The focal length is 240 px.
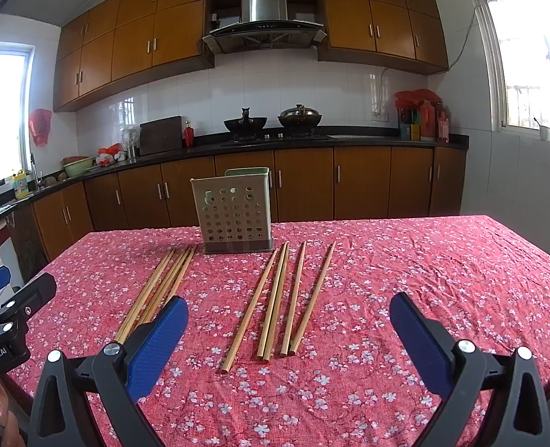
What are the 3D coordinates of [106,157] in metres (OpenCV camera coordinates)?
(-1.518, -0.588, 1.732)

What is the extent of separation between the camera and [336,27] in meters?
1.280

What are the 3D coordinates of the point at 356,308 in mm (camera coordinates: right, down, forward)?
(99, 105, 273)

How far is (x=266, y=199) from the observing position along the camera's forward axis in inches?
15.57

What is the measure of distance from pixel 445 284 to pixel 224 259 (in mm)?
366

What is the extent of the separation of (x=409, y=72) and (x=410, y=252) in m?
2.206

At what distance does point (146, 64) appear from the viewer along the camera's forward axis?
132.7 centimetres

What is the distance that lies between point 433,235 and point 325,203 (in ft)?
3.688

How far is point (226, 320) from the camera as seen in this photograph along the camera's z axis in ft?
0.891

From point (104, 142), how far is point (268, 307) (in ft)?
8.093

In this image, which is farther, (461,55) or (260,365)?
(461,55)

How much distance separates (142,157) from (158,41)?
93.7 centimetres

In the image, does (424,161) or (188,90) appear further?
(188,90)

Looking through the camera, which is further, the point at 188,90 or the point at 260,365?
the point at 188,90

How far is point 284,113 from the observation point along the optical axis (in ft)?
5.191

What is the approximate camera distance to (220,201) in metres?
0.396

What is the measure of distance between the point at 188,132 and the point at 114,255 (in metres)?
1.617

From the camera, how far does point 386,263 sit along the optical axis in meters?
0.364

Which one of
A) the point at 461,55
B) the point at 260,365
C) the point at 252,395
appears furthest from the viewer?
the point at 461,55

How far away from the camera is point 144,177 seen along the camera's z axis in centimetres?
145.0

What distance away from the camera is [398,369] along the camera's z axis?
7.09 inches

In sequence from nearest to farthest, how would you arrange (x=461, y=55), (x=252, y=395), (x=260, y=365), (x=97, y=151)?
(x=252, y=395) < (x=260, y=365) < (x=461, y=55) < (x=97, y=151)

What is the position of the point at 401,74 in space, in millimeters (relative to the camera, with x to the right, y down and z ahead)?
(1137, -1391, 1701)
